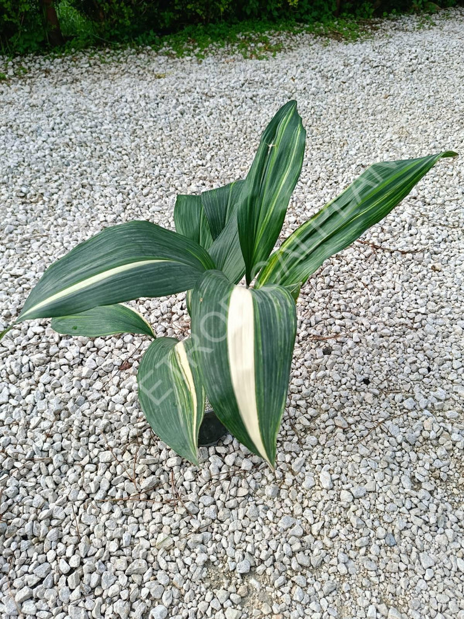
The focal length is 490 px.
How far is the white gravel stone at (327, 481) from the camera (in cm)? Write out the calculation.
Edges: (322, 470), (328, 490)
Actual span ≈ 4.9 cm
Span in the image = sqrt((328 - 322)^2 + (490 - 470)^2) = 21 px
Depth = focal length * actual span / span in the image = 490 * 4.9 / 21 = 114.3 cm
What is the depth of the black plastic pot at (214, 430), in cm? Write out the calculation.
Edges: (210, 410), (210, 446)
Actual span ≈ 8.8 cm
Span in the image = 446 - 410 = 36 px
Depth = focal length * actual span / span in the image = 490 * 8.8 / 36 = 119.8 cm
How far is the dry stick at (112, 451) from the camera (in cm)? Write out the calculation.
Edges: (102, 433), (134, 482)
Actual span ≈ 14.7 cm
Span in the image = sqrt((134 - 102)^2 + (482 - 433)^2) = 59 px
Depth = focal length * actual span / span in the image = 490 * 14.7 / 59 = 122.1 cm
